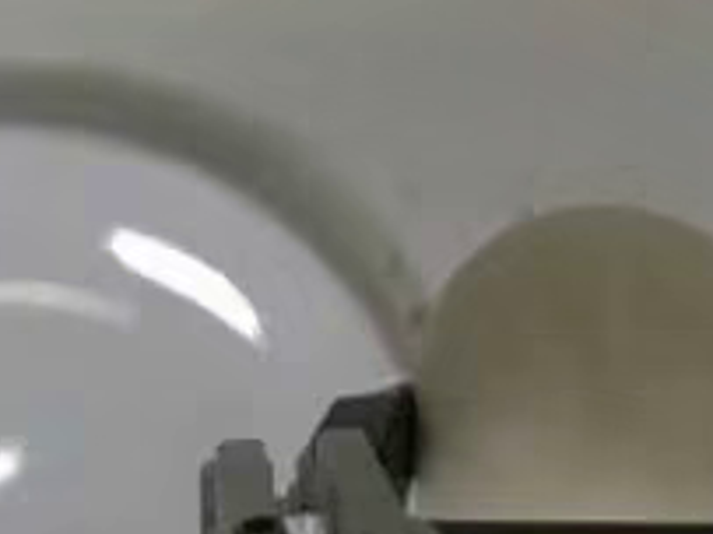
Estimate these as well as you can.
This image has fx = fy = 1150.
What's the z-distance of the spot at (79,472) from the camera?
A) 728 millimetres B) 447 millimetres C) 1185 millimetres
=> B
Distance, the spot at (82,5) to the cream-white baozi @ (602,356)?
A) 147 millimetres B) 293 millimetres C) 74 millimetres D) 583 millimetres
=> B
Find the distance between the spot at (22,328) and the spot at (430,440).
A) 257 millimetres B) 514 millimetres
=> A
